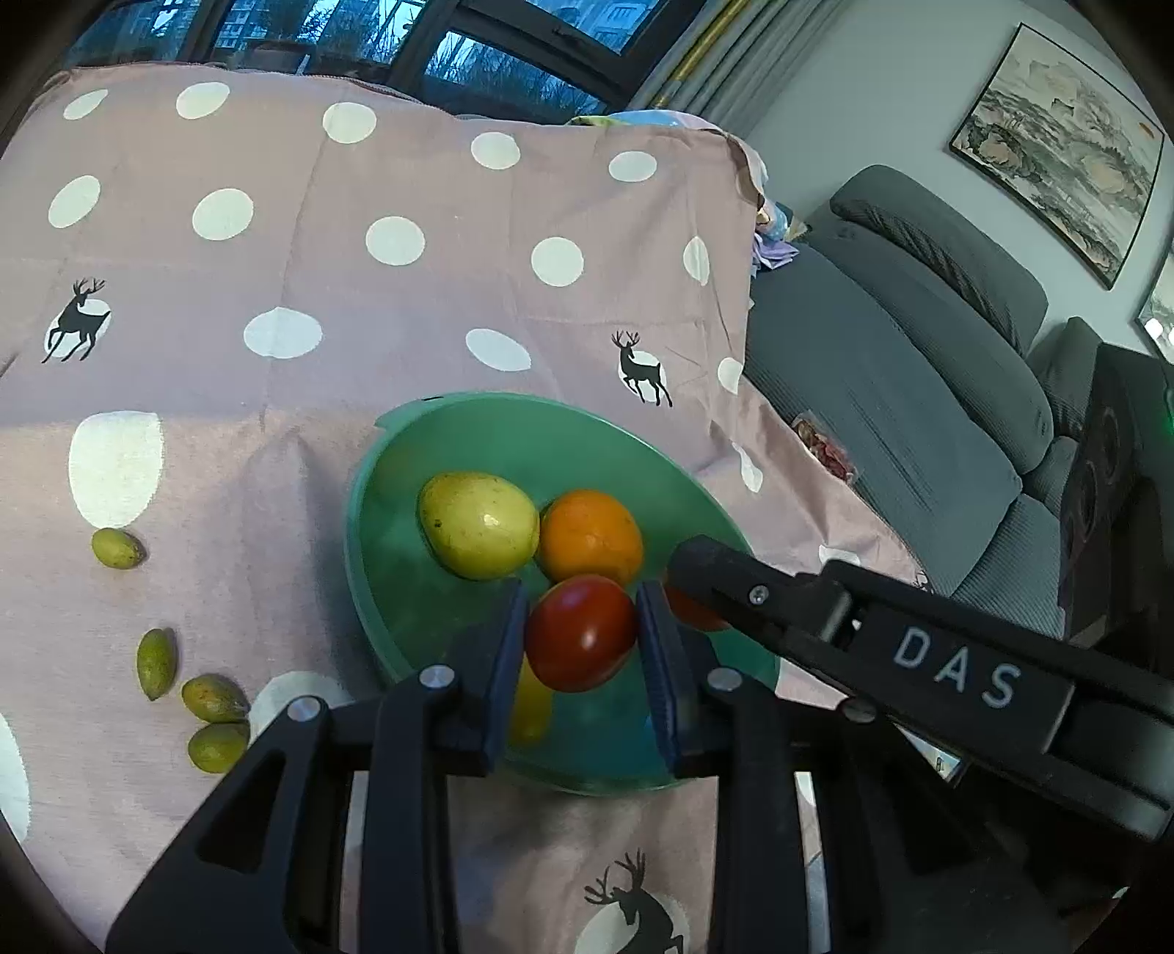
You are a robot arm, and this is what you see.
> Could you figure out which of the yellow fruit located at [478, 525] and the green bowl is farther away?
the green bowl
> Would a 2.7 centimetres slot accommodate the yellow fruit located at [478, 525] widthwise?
no
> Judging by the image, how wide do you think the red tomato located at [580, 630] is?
2.7 centimetres
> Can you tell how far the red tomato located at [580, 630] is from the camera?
10.8 centimetres
